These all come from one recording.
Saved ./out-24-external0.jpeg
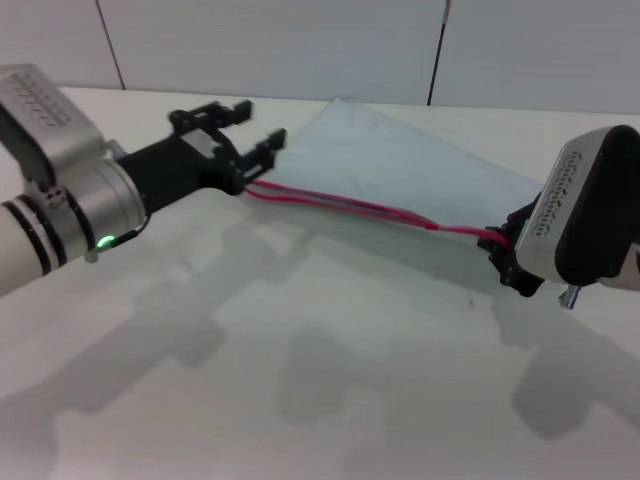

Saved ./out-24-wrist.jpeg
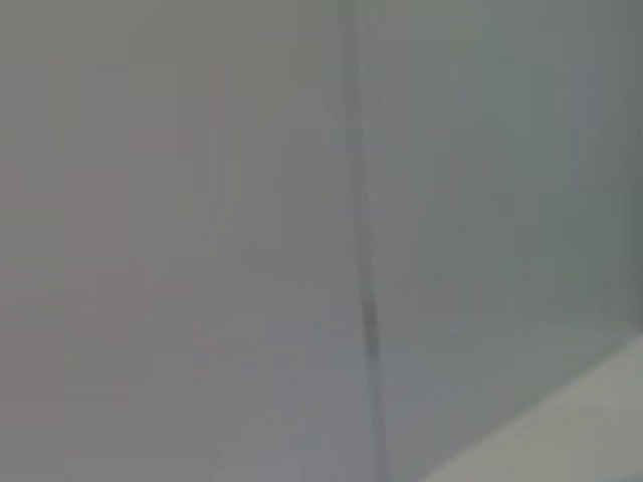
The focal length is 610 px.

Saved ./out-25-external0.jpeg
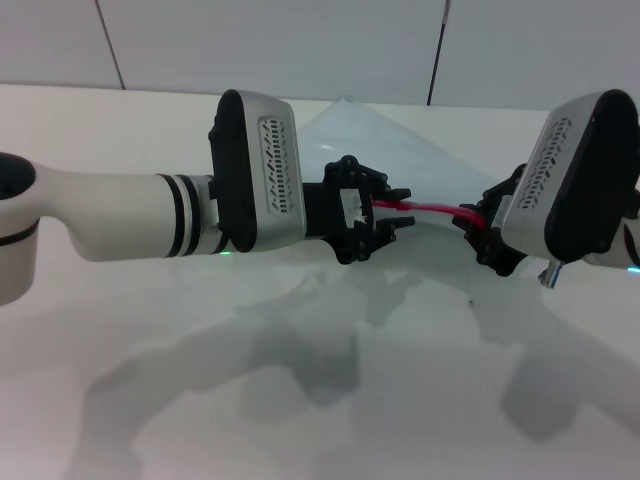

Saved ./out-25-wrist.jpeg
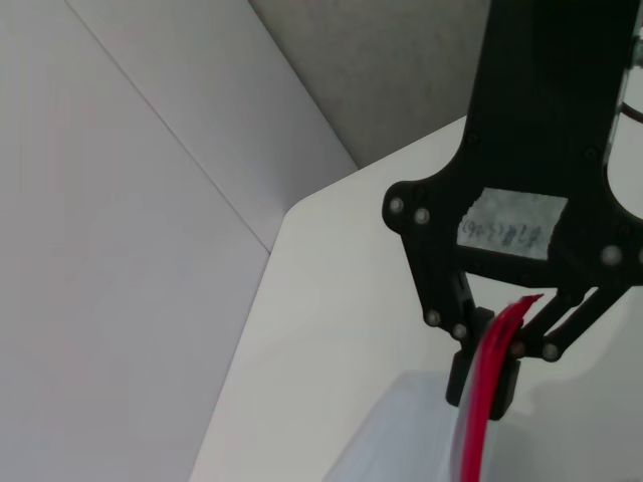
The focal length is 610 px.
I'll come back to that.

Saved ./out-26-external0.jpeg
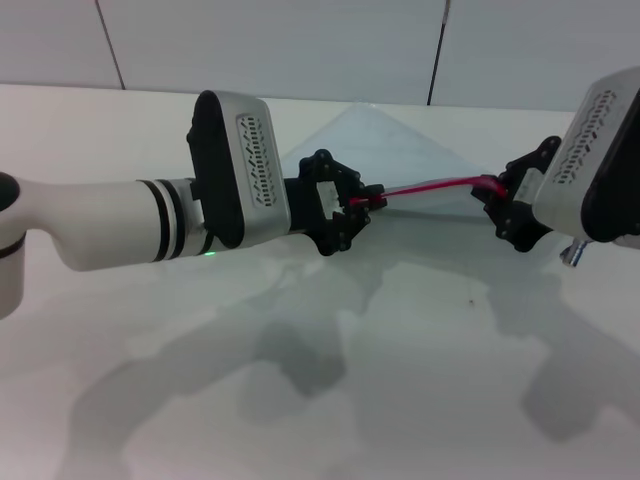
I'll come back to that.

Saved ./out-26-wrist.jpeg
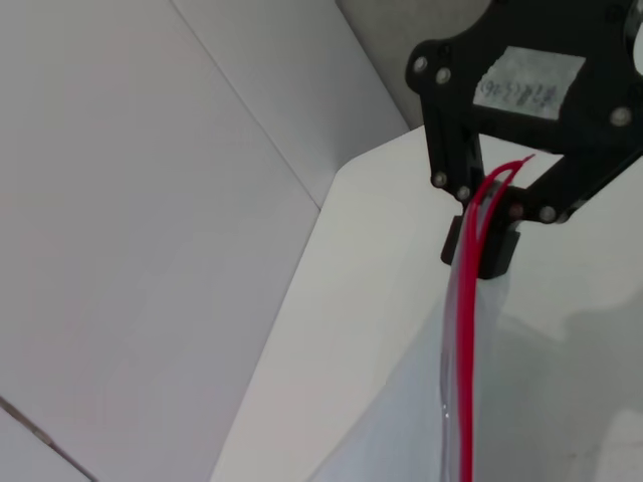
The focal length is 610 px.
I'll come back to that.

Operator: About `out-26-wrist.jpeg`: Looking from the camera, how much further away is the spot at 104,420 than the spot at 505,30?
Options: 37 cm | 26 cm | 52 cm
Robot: 26 cm
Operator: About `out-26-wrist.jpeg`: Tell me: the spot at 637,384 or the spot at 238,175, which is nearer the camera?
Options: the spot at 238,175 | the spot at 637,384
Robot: the spot at 637,384
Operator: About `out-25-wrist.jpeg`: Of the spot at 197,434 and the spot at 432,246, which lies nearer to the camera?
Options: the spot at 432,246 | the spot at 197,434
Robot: the spot at 432,246
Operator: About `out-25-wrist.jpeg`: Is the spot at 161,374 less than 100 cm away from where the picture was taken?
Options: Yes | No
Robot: Yes
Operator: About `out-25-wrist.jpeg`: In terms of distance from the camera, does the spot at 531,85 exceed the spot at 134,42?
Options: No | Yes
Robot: No
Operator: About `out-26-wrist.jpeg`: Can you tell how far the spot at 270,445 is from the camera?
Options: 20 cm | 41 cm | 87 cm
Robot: 41 cm
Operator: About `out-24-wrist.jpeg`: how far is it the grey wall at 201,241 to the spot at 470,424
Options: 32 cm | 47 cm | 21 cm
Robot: 32 cm
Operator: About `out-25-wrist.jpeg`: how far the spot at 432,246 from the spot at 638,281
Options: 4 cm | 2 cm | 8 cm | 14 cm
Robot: 4 cm
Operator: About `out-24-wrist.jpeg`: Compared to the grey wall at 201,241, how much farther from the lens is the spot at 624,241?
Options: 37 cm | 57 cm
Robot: 37 cm
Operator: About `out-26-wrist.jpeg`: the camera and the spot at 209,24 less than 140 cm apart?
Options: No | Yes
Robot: Yes
